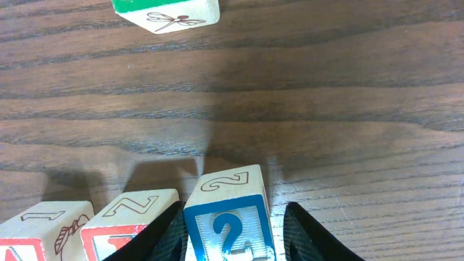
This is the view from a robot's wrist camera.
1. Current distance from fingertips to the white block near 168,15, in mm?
78 mm
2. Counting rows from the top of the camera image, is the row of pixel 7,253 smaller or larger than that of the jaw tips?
larger
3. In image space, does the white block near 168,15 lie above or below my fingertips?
above
